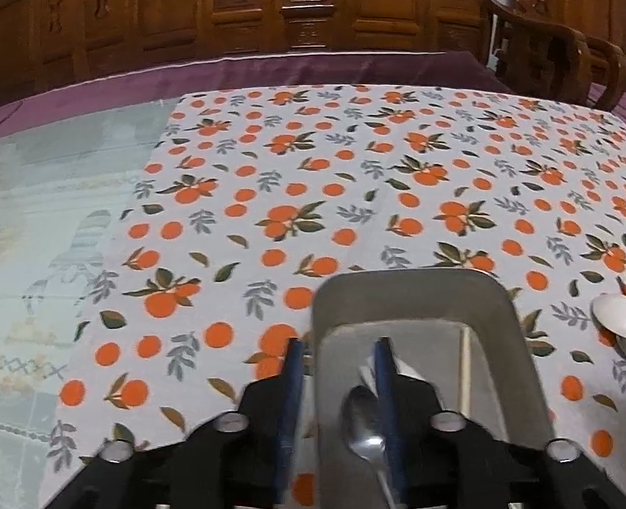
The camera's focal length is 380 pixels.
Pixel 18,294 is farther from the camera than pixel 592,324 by 45 mm.
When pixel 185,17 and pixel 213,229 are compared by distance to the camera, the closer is pixel 213,229.
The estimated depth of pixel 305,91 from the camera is 555 mm.
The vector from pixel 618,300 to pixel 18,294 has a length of 552 mm.
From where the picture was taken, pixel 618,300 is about 243 mm away.
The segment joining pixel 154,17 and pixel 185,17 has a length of 114 mm.
